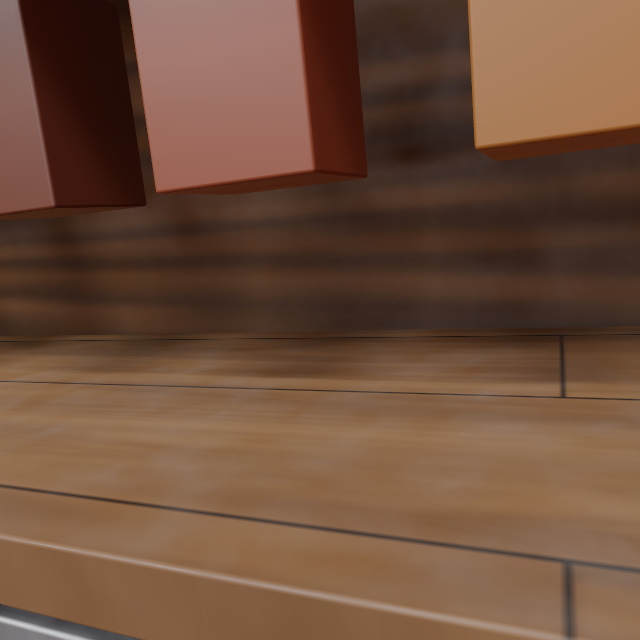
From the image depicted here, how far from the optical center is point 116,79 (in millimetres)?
365

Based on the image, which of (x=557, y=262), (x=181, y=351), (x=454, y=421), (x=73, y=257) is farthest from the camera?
(x=73, y=257)

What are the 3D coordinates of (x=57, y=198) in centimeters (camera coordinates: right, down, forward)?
(-14.9, -6.9, 31.9)

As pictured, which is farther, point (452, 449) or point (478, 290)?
point (478, 290)

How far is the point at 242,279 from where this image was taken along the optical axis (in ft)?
1.868

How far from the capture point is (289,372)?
0.381 meters

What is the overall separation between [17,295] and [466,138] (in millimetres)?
559

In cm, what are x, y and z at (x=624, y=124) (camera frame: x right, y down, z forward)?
(11.1, -7.1, 20.6)

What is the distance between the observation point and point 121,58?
1.211 ft

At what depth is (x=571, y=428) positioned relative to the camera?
0.243 m

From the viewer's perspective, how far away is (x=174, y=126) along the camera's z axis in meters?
0.278

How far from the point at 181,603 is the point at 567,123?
0.214 meters

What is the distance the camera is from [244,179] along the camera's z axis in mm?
269

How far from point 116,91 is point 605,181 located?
358 millimetres

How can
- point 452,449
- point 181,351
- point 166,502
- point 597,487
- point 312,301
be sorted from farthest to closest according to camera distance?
point 312,301 → point 181,351 → point 452,449 → point 166,502 → point 597,487

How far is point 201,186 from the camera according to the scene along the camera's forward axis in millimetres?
279

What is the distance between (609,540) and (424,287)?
0.350 m

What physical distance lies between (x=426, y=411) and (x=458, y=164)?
0.864 feet

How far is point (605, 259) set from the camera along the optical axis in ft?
1.446

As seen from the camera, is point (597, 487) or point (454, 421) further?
point (454, 421)

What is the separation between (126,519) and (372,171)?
0.376 m

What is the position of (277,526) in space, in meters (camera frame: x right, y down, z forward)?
(-0.014, 0.069, 0.188)

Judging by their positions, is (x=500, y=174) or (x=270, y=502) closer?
(x=270, y=502)
